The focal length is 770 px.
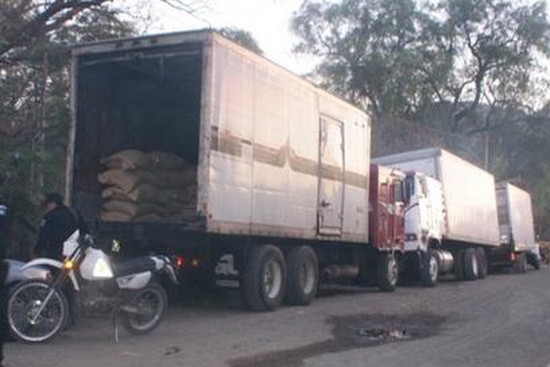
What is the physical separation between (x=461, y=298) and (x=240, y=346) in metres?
7.81

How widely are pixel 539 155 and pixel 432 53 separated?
961 centimetres

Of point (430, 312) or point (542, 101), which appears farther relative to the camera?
point (542, 101)

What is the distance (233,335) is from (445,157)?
12968mm

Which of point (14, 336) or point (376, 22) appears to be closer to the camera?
point (14, 336)

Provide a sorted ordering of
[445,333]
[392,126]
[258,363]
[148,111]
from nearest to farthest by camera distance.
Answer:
[258,363]
[445,333]
[148,111]
[392,126]

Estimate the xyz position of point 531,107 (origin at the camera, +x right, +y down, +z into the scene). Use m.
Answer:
(13.71, -4.07, 41.07)

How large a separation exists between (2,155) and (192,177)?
2896mm

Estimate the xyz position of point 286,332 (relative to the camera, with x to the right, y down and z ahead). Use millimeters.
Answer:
(143, 1854, 9621)

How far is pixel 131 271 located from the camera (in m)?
8.54

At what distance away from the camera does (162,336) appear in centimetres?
898

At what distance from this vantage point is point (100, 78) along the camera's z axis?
36.5 feet

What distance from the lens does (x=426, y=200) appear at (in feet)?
61.6

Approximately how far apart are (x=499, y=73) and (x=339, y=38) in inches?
335

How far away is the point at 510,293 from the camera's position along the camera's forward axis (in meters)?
16.7

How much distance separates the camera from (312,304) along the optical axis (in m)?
13.1

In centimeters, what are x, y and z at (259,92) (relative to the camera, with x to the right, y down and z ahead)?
(-22, -130, 1099)

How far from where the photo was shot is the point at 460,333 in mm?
9652

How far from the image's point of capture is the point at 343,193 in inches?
542

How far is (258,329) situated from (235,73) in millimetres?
3391

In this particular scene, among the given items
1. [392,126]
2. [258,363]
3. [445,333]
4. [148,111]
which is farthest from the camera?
[392,126]

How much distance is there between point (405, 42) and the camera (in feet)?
129
